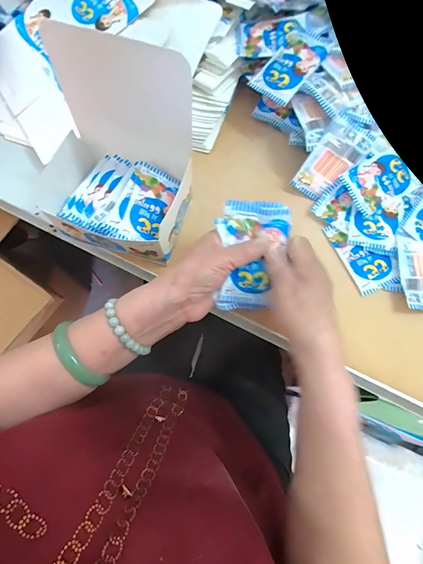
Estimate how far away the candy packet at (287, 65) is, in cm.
41.0
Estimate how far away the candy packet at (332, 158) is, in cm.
40.5
